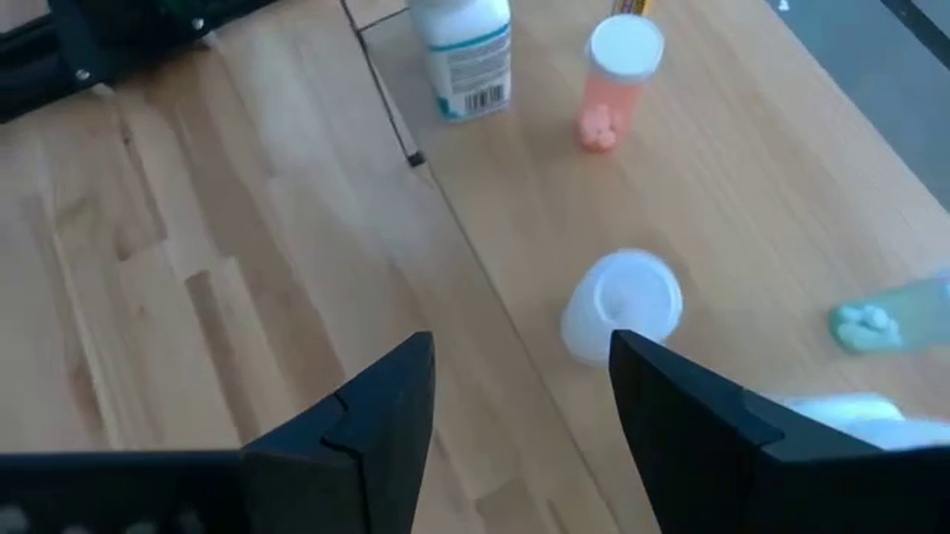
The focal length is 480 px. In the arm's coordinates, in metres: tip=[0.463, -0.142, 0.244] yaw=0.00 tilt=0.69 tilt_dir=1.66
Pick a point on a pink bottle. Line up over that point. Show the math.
Pink bottle: pixel (625, 45)
Spot straight below the gripper: (526, 404)
Gap right in the image ≈ 0.038 m
Gap up in the image ≈ 0.115 m
Image right, in the arm's axes = (cos(yaw), sin(yaw)) = (cos(0.00), sin(0.00)) = (1.000, 0.000)
Image up, in the arm's axes = (-sin(yaw), cos(yaw)) = (0.000, 1.000)
Move = gap right × image right + gap up × image up = 0.038 × (1.000, 0.000) + 0.115 × (0.000, 1.000) = (0.038, 0.115) m
New position = tip + move = (0.463, -0.142) + (0.038, 0.115) = (0.501, -0.027) m
Distance to move = √(0.038² + 0.115²) = 0.121 m
Lined up to begin with (within 0.02 m)? 0.121 ≥ 0.02, so no
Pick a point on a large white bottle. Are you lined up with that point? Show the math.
Large white bottle: pixel (463, 27)
Spot straight below the gripper: (526, 404)
Gap right in the image ≈ -0.021 m
Gap up in the image ≈ 0.126 m
Image right, in the arm's axes = (cos(yaw), sin(yaw)) = (cos(0.00), sin(0.00)) = (1.000, 0.000)
Image up, in the arm's axes = (-sin(yaw), cos(yaw)) = (0.000, 1.000)
Move = gap right × image right + gap up × image up = -0.021 × (1.000, 0.000) + 0.126 × (0.000, 1.000) = (-0.021, 0.126) m
New position = tip + move = (0.463, -0.142) + (-0.021, 0.126) = (0.442, -0.016) m
Distance to move = √((-0.021)² + 0.126²) = 0.128 m
Lined up (within 0.02 m)? 0.128 ≥ 0.02, so no
